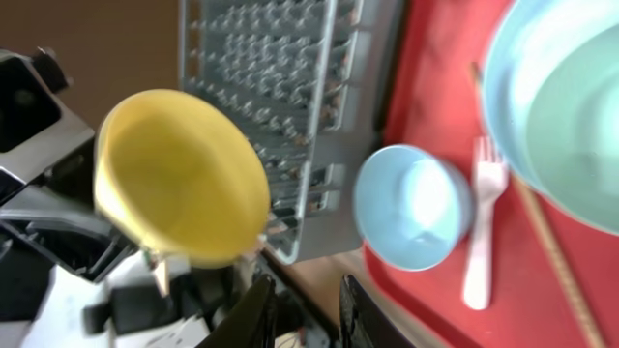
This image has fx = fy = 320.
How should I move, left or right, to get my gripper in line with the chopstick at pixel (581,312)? right
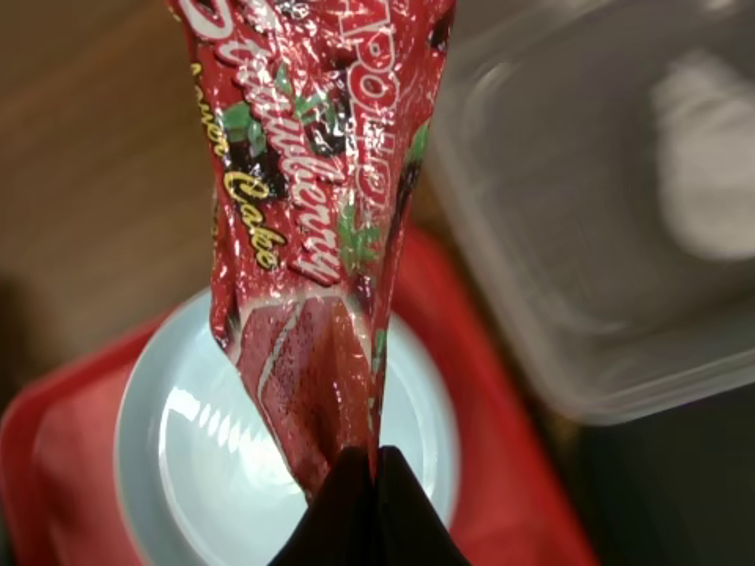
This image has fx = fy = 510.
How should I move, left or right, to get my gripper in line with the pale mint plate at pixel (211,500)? left
